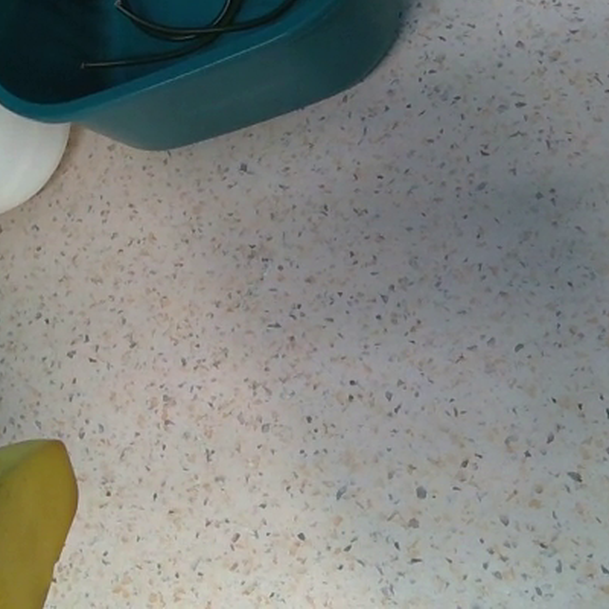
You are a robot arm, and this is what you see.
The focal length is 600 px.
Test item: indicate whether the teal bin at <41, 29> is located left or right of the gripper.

Left.

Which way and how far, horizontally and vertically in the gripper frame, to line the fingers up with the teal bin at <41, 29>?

0.136 m to the left, 0.045 m up.

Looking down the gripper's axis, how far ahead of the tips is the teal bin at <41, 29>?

0.194 m.

